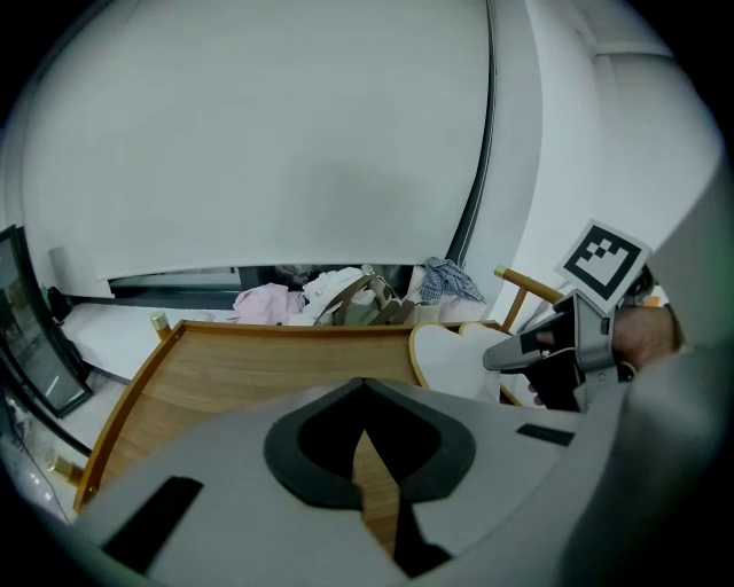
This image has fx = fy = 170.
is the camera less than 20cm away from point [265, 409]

yes

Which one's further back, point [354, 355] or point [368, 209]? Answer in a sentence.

Of point [354, 355] and point [368, 209], the more distant from the viewpoint is point [368, 209].

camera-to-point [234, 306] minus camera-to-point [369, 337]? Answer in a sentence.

The depth of point [234, 306] minus the depth of point [369, 337] comes out to 27cm.

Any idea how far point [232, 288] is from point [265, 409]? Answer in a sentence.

The vector from point [232, 288] to point [265, 409] has a length of 91cm.

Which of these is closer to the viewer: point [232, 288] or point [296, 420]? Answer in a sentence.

Between point [232, 288] and point [296, 420], the lens is nearest to point [296, 420].

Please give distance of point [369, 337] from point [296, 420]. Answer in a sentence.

The direct distance between point [369, 337] and point [296, 420] works out to 22cm.

